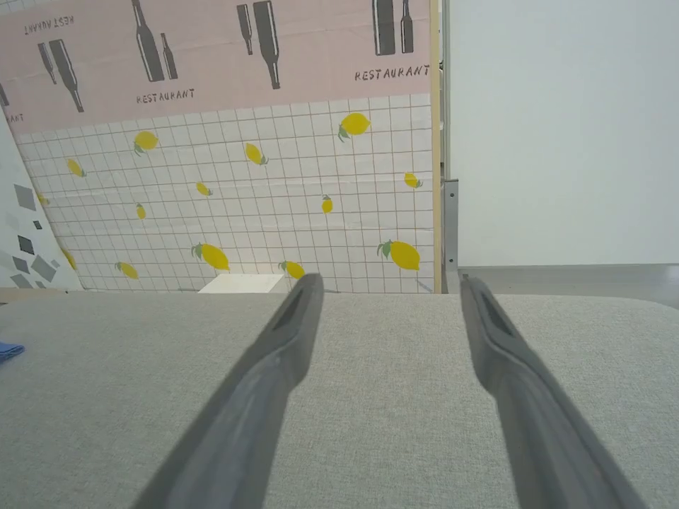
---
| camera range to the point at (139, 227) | 116.6cm |
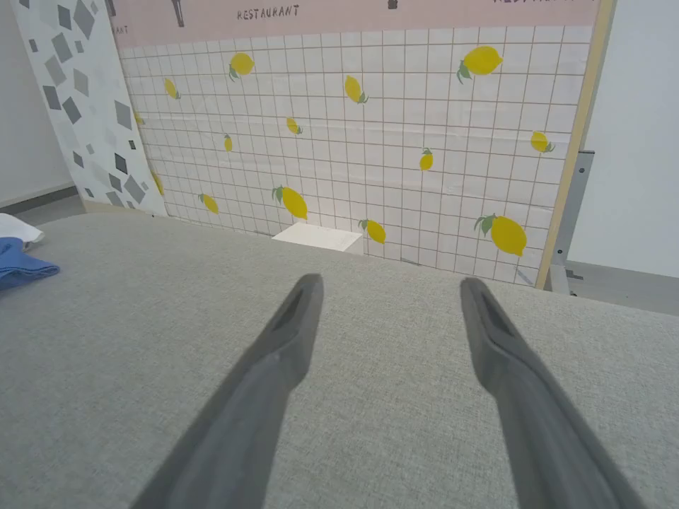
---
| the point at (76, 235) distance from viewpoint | 49.2cm |
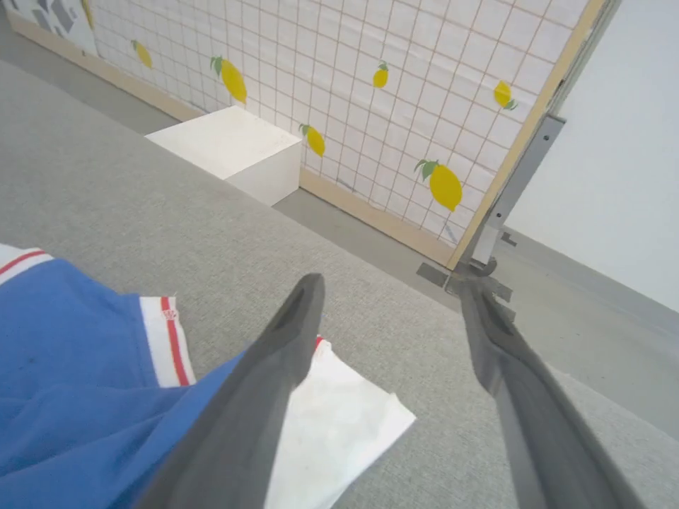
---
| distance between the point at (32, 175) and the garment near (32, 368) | 19.8cm |
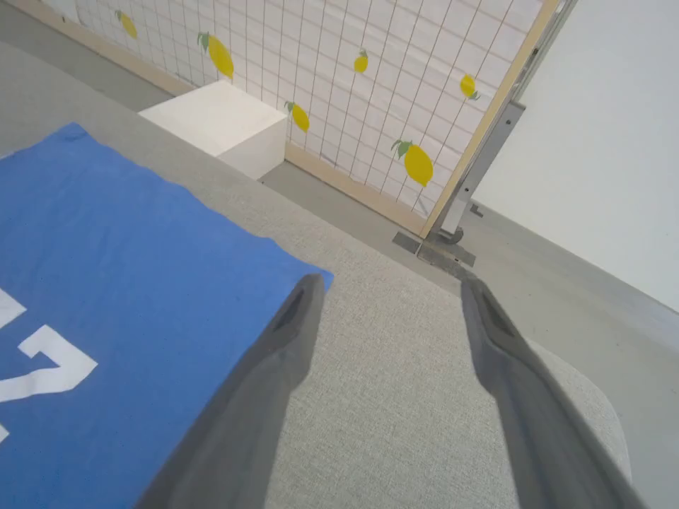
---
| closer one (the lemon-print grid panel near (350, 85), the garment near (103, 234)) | the garment |
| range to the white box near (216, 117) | 87.9cm |
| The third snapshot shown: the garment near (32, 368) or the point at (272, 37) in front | the garment near (32, 368) |
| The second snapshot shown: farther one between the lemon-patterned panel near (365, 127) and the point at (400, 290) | the lemon-patterned panel near (365, 127) |
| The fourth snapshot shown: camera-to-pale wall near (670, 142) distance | 65.8cm |
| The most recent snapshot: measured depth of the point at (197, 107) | 89.3cm |
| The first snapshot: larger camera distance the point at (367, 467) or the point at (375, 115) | the point at (375, 115) |
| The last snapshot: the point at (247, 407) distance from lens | 6.7cm |
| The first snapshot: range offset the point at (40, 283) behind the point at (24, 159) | 25.0cm |
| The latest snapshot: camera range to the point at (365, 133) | 85.8cm |
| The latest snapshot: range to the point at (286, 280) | 35.7cm |
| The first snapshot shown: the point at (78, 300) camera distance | 60.3cm |
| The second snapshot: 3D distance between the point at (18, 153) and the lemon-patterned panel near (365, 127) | 181.7cm |
